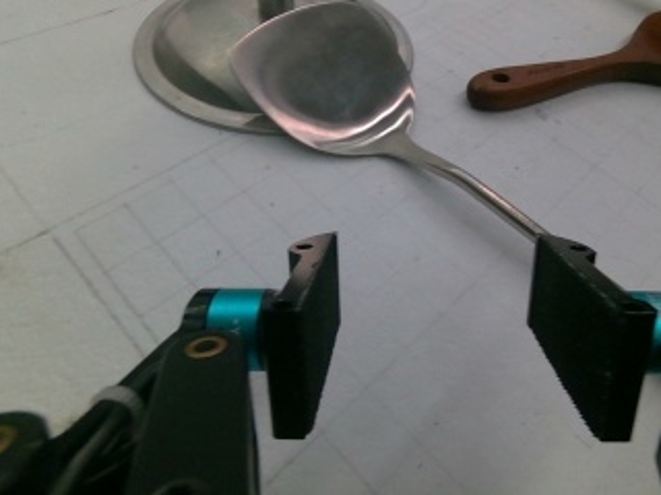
Estimate how far from the lens the brown wooden handle @ (x=507, y=87) is. No need to be exact. Don't use digits. Twenty-three centimetres.
Do you know how wide the brown wooden handle @ (x=507, y=87) is? No need to be exact. Don't use digits. Two centimetres.
